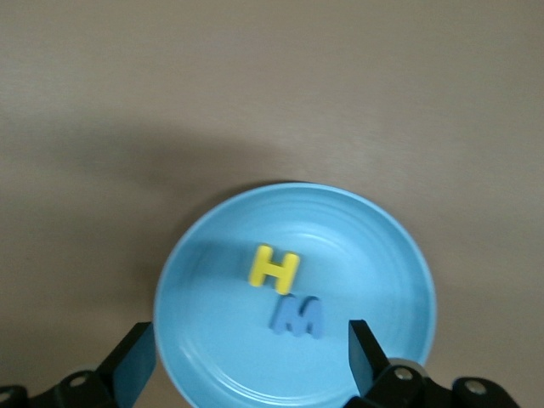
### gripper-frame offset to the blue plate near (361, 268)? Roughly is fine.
Right 77 mm, then up 3 mm, then forward 83 mm.

